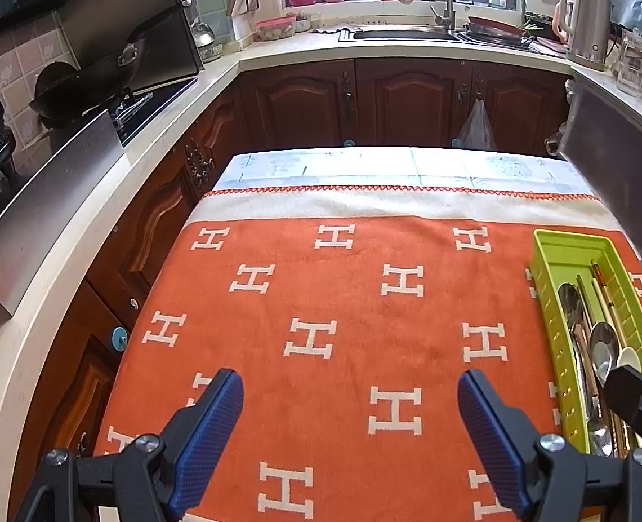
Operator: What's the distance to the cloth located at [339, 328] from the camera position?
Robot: 345 mm or so.
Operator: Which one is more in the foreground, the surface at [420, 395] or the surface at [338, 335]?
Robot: The surface at [420, 395] is closer.
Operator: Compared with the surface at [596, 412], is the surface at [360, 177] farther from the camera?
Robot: yes
